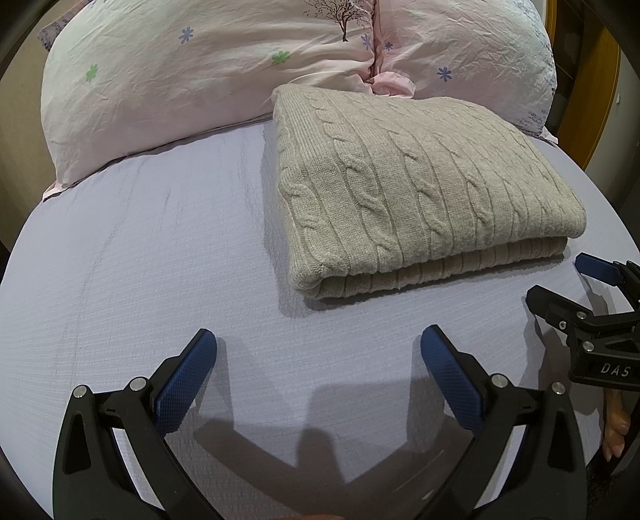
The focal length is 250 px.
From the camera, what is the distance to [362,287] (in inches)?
4.95

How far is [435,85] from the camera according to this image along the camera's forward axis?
0.275m

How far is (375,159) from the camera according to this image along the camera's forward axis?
0.104 metres

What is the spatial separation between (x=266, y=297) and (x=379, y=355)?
0.217ft

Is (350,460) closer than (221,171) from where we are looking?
Yes

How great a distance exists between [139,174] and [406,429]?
31.5cm

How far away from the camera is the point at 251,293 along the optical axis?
0.132m

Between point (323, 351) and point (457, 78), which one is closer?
point (323, 351)

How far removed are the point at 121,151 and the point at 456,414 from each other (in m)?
0.401

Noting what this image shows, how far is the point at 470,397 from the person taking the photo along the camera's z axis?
0.198 ft

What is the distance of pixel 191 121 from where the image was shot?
227 mm

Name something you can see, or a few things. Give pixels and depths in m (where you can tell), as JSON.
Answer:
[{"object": "beige cable-knit sweater", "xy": [400, 192]}, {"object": "pale lavender bed sheet", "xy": [140, 260], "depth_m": 0.143}]

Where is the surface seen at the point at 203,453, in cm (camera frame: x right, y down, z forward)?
(-5.3, 9.0, 8.0)

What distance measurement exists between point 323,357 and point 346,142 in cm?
10.3

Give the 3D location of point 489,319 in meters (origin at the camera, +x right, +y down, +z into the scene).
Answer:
(0.105, 0.035, 0.119)

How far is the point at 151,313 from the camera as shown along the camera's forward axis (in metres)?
0.122

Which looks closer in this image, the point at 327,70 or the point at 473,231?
the point at 473,231

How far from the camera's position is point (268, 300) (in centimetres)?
12.9
